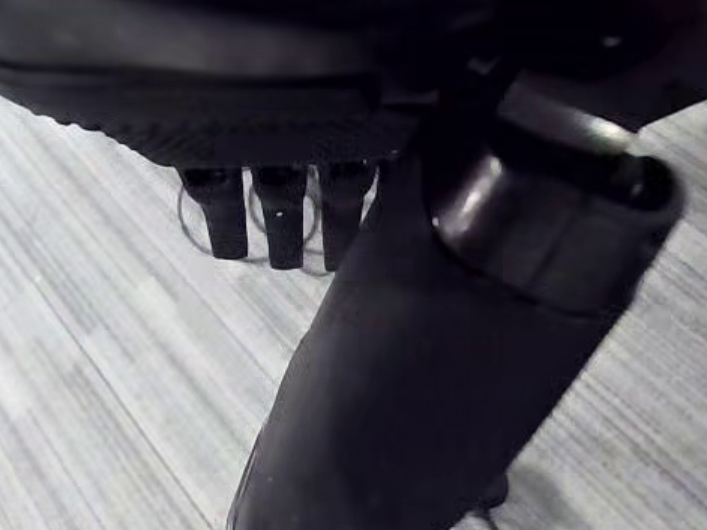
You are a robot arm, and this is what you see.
Q: how far away is the spot at pixel (383, 304) from the camera in this shot
I need it in centimetres.
A: 6.4 cm
Q: Quick one: depth of the spot at pixel (218, 398)? I need it in centimetres.
A: 65.4 cm
Q: The spot at pixel (65, 110) is how far from the spot at pixel (580, 520)? I need it in centimetres.
A: 67.5 cm
Q: What is the distance between the spot at pixel (403, 428) and the spot at pixel (218, 398), measured point to point? I need it in centimetres.
A: 64.3 cm
